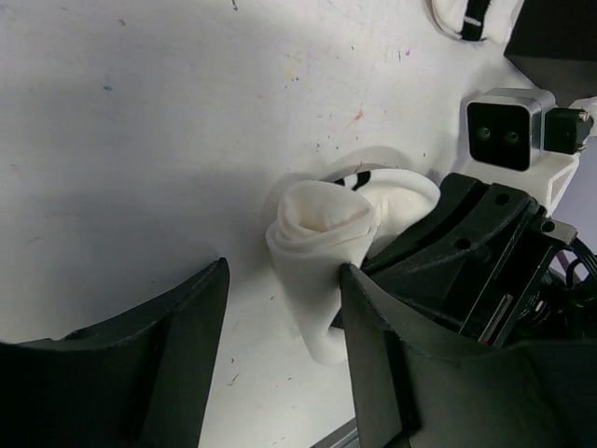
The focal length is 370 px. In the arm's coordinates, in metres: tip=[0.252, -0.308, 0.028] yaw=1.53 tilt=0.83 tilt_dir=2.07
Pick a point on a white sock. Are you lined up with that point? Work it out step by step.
White sock: at (326, 226)
Going straight down, the gripper lands at: (278, 267)
Offset right in the image ≈ 0.020 m
Offset up in the image ≈ 0.015 m
Image right, in the arm's axes = (cos(yaw), sin(yaw)) = (cos(1.53), sin(1.53)) = (0.041, 0.999)
Image up, in the arm's axes = (-sin(yaw), cos(yaw)) = (-0.999, 0.041)
Move = offset right · image right + offset up · image up = 0.020 · (0.041, 0.999) + 0.015 · (-0.999, 0.041) = (-0.014, 0.021) m
Target = tip + move = (0.252, -0.308) + (-0.014, 0.021) = (0.238, -0.287) m
Distance to move = √((-0.014)² + 0.021²) = 0.025 m
Lined up (within 0.02 m)? 0.025 ≥ 0.02, so no
